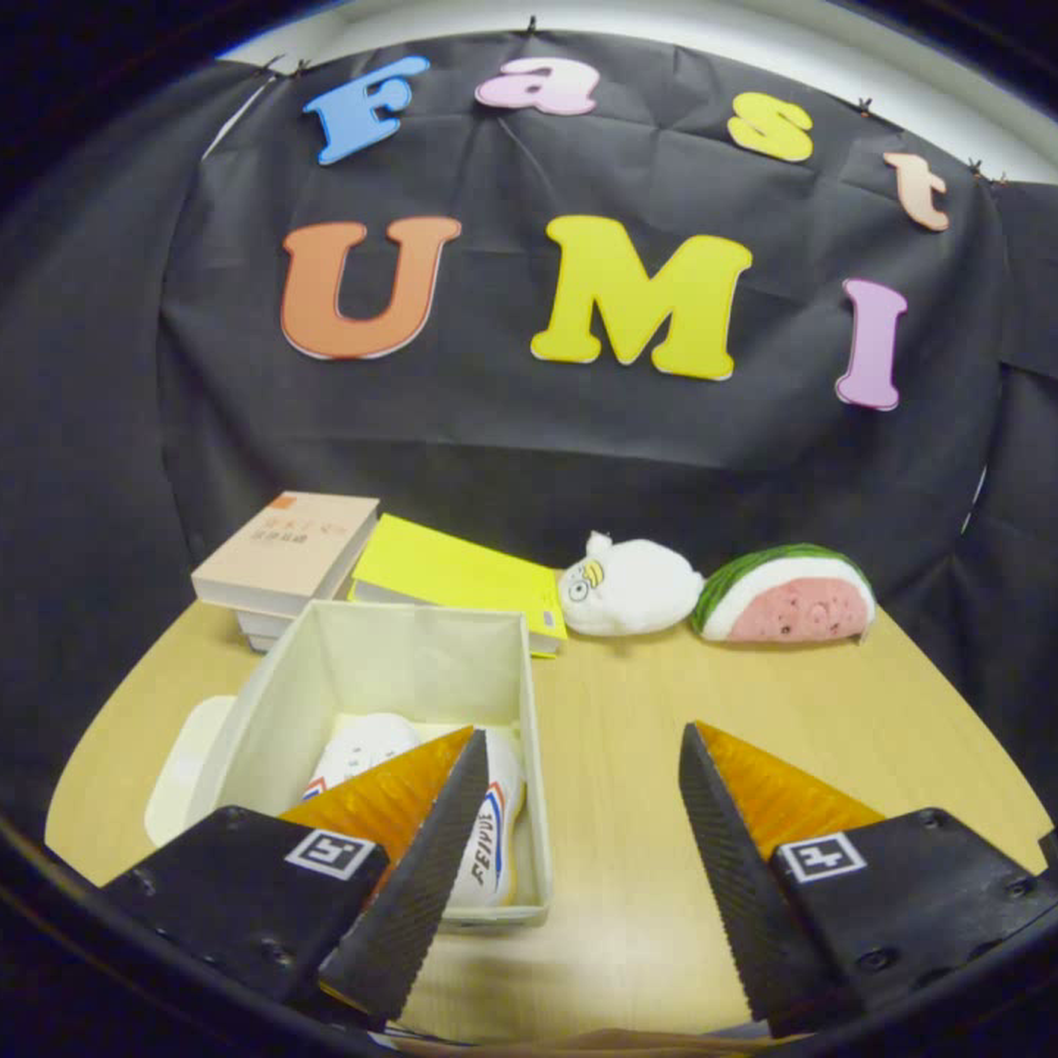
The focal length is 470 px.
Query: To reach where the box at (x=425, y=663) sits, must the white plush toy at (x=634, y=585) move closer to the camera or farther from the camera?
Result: closer
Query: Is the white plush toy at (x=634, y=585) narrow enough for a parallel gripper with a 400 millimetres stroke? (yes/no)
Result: Yes.
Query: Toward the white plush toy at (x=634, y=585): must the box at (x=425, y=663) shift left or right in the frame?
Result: right
